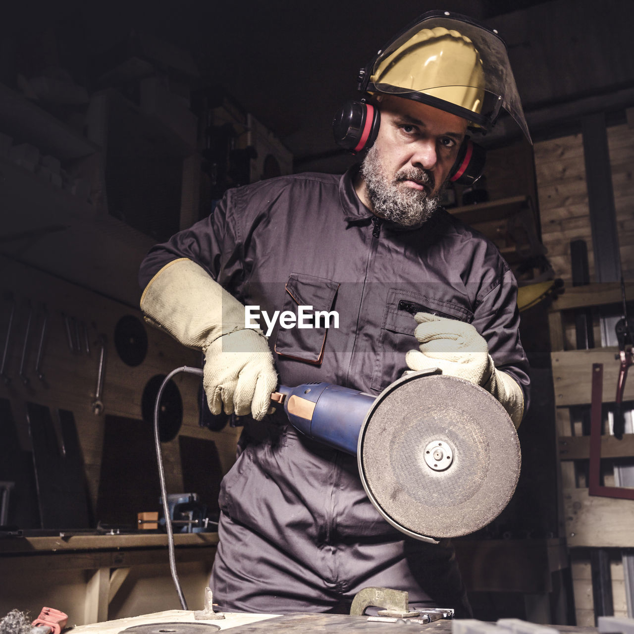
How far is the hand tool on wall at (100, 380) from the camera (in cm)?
202.0
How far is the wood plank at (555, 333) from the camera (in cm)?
268.2
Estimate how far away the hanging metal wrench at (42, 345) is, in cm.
184.4
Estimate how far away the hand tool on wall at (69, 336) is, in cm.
195.3
